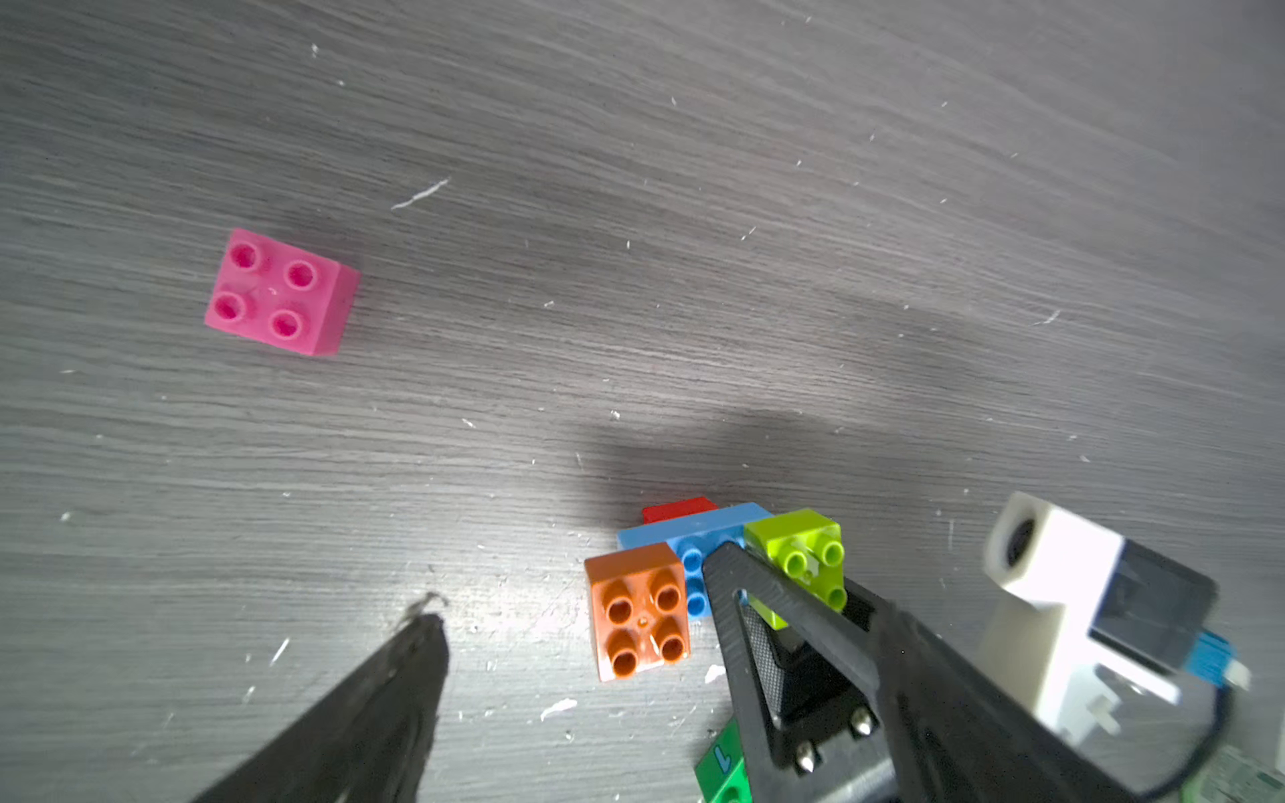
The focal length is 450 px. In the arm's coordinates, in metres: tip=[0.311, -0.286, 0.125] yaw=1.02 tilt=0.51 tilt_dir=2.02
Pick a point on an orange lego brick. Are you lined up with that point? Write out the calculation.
Orange lego brick: pixel (636, 578)
Going straight down, the gripper lands at: (583, 497)
Error right in the picture ≈ 0.011 m
Error up in the picture ≈ -0.013 m
Picture right, in the arm's axes = (cos(yaw), sin(yaw)) = (cos(1.02), sin(1.02)) = (0.523, 0.852)
Picture up, in the arm's axes = (-sin(yaw), cos(yaw)) = (-0.852, 0.523)
Move = error right × picture right + error up × picture up = 0.011 × (0.523, 0.852) + (-0.013) × (-0.852, 0.523) = (0.017, 0.003) m
Goal = tip + move = (0.311, -0.286) + (0.017, 0.003) = (0.328, -0.283) m
Distance to move = √(0.017² + 0.003²) = 0.017 m
Lined up (within 0.02 m)? 0.017 < 0.02, so yes
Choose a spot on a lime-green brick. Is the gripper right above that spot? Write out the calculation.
Lime-green brick: pixel (796, 539)
Going straight down, the gripper lands at: (583, 497)
Error right in the picture ≈ 0.070 m
Error up in the picture ≈ -0.005 m
Picture right, in the arm's axes = (cos(yaw), sin(yaw)) = (cos(1.02), sin(1.02)) = (0.523, 0.852)
Picture up, in the arm's axes = (-sin(yaw), cos(yaw)) = (-0.852, 0.523)
Move = error right × picture right + error up × picture up = 0.070 × (0.523, 0.852) + (-0.005) × (-0.852, 0.523) = (0.041, 0.057) m
Goal = tip + move = (0.311, -0.286) + (0.041, 0.057) = (0.352, -0.229) m
Distance to move = √(0.041² + 0.057²) = 0.070 m
Lined up (within 0.02 m)? 0.070 ≥ 0.02, so no
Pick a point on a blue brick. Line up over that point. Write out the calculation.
Blue brick: pixel (698, 533)
Going straight down, the gripper lands at: (583, 497)
Error right in the picture ≈ 0.039 m
Error up in the picture ≈ -0.006 m
Picture right, in the arm's axes = (cos(yaw), sin(yaw)) = (cos(1.02), sin(1.02)) = (0.523, 0.852)
Picture up, in the arm's axes = (-sin(yaw), cos(yaw)) = (-0.852, 0.523)
Move = error right × picture right + error up × picture up = 0.039 × (0.523, 0.852) + (-0.006) × (-0.852, 0.523) = (0.026, 0.030) m
Goal = tip + move = (0.311, -0.286) + (0.026, 0.030) = (0.337, -0.256) m
Distance to move = √(0.026² + 0.030²) = 0.040 m
Lined up before moving (within 0.02 m)? 0.040 ≥ 0.02, so no
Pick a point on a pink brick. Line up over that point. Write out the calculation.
Pink brick: pixel (283, 291)
Going straight down, the gripper lands at: (583, 497)
Error right in the picture ≈ -0.103 m
Error up in the picture ≈ 0.079 m
Picture right, in the arm's axes = (cos(yaw), sin(yaw)) = (cos(1.02), sin(1.02)) = (0.523, 0.852)
Picture up, in the arm's axes = (-sin(yaw), cos(yaw)) = (-0.852, 0.523)
Move = error right × picture right + error up × picture up = -0.103 × (0.523, 0.852) + 0.079 × (-0.852, 0.523) = (-0.121, -0.046) m
Goal = tip + move = (0.311, -0.286) + (-0.121, -0.046) = (0.190, -0.332) m
Distance to move = √((-0.121)² + (-0.046)²) = 0.129 m
Lined up before moving (within 0.02 m)? 0.129 ≥ 0.02, so no
